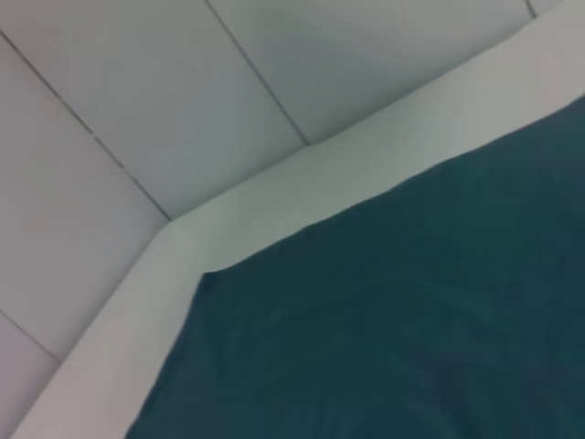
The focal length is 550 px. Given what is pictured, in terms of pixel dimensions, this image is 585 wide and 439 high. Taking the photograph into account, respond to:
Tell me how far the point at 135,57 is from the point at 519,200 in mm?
707

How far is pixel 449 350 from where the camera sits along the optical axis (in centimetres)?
38.2

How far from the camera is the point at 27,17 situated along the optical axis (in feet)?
3.091

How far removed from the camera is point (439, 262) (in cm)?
46.6

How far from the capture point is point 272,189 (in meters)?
0.894

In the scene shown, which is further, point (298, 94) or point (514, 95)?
point (298, 94)

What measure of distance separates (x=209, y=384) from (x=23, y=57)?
0.757 meters

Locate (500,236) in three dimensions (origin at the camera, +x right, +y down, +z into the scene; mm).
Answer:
(161, 11, 443)

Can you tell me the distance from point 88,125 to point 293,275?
2.141 ft

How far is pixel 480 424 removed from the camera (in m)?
0.321

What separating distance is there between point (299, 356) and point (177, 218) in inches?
28.55

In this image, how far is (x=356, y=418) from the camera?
0.387m

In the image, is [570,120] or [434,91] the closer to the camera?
[570,120]

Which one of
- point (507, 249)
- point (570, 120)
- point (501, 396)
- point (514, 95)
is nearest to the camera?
point (501, 396)

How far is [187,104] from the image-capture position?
0.969 meters

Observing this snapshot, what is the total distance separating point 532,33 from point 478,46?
0.074 metres

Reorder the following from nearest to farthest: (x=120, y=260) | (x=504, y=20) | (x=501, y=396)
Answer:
(x=501, y=396) < (x=504, y=20) < (x=120, y=260)

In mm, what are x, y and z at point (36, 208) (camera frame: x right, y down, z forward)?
(-443, -24, 946)

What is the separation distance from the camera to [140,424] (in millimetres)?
564

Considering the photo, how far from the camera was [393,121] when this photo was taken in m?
0.795

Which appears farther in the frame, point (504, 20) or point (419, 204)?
point (504, 20)

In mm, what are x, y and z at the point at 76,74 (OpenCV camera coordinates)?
(-395, -264, 997)

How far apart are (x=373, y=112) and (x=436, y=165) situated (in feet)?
0.984
